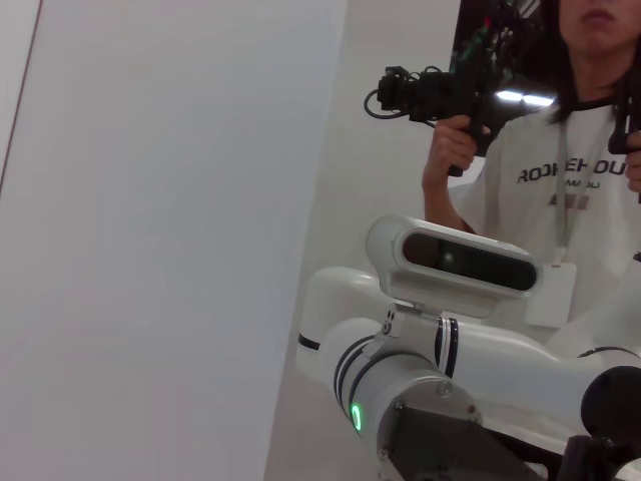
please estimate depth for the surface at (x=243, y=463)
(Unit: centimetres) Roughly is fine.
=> roughly 77 cm
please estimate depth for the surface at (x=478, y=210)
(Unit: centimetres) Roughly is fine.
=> roughly 120 cm
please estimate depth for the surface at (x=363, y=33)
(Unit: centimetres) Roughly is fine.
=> roughly 149 cm
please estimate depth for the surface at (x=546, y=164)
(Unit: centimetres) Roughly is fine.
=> roughly 108 cm
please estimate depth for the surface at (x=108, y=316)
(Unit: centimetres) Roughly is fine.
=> roughly 75 cm
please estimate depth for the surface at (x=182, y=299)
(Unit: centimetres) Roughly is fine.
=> roughly 77 cm
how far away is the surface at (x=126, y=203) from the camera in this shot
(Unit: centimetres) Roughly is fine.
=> roughly 76 cm
